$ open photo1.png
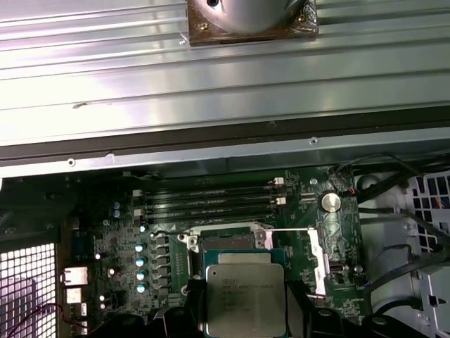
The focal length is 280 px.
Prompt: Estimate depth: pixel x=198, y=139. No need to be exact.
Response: Maybe 6 inches.

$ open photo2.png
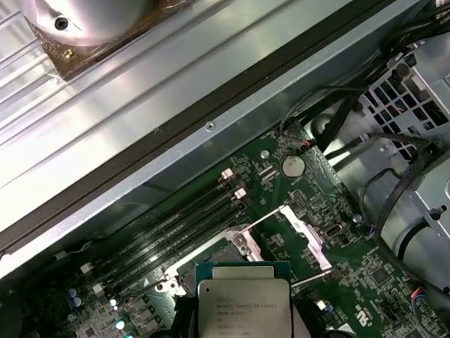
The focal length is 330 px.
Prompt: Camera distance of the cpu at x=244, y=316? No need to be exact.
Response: 6 inches.

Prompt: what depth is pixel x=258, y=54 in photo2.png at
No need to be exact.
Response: 13 inches, roughly.

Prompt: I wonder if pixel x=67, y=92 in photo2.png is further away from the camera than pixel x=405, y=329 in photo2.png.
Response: Yes

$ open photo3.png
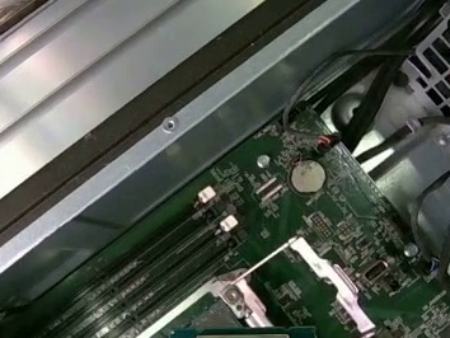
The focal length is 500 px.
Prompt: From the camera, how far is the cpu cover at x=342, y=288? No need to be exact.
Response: Depth: 10 inches.

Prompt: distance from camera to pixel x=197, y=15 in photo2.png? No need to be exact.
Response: About 13 inches.

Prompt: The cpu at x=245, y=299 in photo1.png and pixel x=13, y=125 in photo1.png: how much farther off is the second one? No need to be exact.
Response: My estimate is 7 inches.

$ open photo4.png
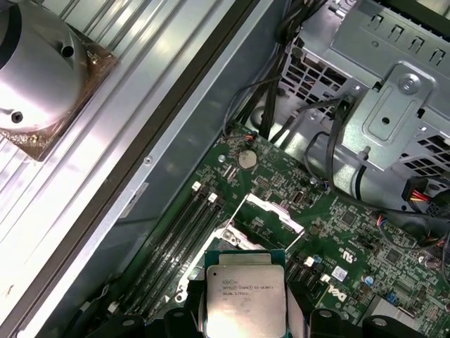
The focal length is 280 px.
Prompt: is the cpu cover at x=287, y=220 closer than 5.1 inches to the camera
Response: No

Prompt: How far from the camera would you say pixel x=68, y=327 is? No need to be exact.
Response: It's about 9 inches away.

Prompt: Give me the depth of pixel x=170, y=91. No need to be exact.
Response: Approximately 6 inches.

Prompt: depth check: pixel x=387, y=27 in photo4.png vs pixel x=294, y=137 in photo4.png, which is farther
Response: I'd go with pixel x=294, y=137 in photo4.png.

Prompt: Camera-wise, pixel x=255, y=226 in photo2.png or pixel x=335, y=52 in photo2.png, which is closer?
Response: Pixel x=335, y=52 in photo2.png, I think.

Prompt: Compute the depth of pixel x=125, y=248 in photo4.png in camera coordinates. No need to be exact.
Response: 10 inches, roughly.

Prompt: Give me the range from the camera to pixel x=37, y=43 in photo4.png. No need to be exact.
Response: It's roughly 11 inches from the lens.

